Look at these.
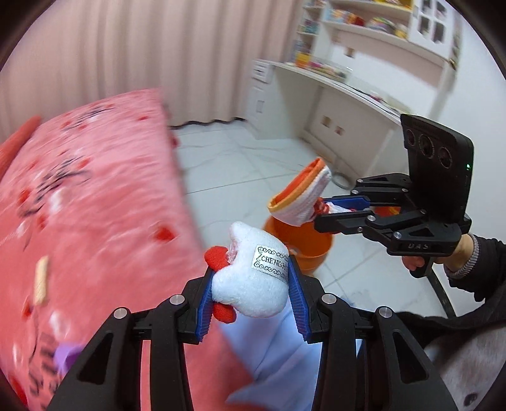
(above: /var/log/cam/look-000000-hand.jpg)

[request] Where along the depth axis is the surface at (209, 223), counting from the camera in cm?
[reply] 98.8cm
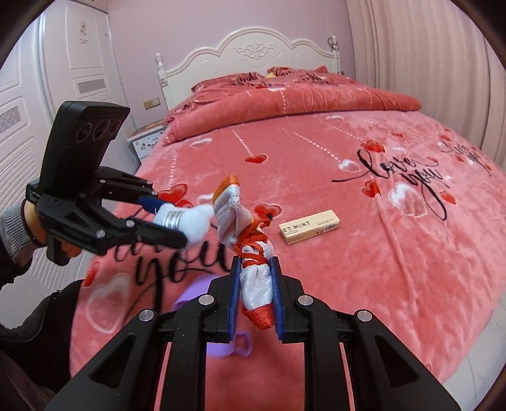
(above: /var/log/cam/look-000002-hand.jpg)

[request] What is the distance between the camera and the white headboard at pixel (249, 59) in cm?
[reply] 145.3cm
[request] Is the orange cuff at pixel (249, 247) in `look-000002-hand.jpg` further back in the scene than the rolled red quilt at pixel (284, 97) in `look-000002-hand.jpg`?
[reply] no
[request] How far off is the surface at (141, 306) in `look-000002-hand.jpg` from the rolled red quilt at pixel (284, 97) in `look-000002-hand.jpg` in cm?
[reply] 87.3cm
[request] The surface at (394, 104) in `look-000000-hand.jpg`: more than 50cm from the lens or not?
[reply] yes
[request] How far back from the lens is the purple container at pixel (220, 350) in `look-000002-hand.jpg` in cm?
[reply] 15.3cm
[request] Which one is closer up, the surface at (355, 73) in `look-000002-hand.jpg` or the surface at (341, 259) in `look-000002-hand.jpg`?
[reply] the surface at (341, 259) in `look-000002-hand.jpg`
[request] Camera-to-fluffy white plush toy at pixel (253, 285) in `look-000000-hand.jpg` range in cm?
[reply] 9.5cm
